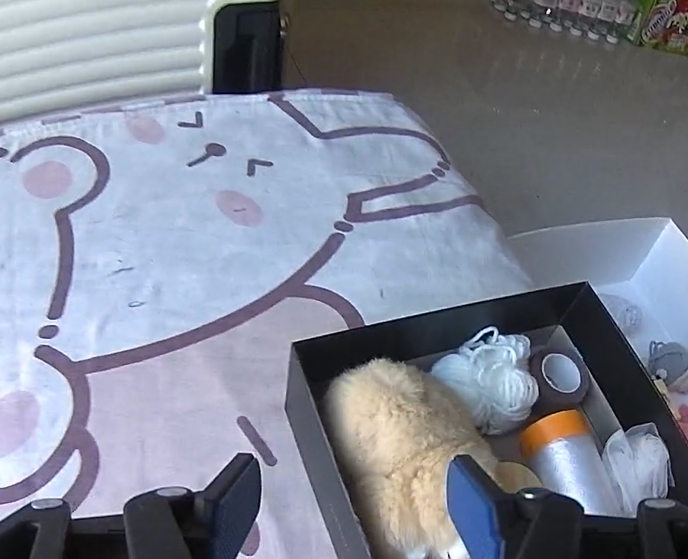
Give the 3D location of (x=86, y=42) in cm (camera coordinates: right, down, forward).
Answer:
(-23.4, -22.2, 45.5)

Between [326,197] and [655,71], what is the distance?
126.8 centimetres

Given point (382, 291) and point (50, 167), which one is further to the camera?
point (50, 167)

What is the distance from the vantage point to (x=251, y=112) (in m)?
0.52

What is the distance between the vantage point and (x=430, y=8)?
1.24 meters

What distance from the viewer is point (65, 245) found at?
0.40 meters

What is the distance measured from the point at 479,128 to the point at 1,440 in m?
0.83

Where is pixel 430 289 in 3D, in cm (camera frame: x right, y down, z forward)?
(6.3, 0.7, 41.4)

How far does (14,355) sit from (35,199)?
15.6 centimetres

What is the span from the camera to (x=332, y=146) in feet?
1.69

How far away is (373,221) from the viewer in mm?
453

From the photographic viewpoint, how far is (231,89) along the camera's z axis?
55.5cm

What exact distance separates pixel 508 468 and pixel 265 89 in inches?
17.76

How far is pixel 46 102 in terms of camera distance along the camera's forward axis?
1.581ft

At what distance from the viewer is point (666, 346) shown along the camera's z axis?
59.2 centimetres

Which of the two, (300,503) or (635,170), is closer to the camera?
(300,503)

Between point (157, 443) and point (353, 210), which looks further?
point (353, 210)

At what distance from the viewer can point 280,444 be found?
12.54 inches

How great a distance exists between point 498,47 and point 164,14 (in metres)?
0.89

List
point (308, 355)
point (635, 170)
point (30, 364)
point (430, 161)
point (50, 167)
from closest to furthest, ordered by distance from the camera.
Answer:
point (308, 355) < point (30, 364) < point (50, 167) < point (430, 161) < point (635, 170)

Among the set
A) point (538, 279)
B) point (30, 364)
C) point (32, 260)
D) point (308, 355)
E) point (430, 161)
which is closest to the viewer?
point (308, 355)

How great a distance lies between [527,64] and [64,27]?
97.0 centimetres

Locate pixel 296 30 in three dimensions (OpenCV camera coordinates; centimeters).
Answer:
(-9.5, -50.1, 106.9)
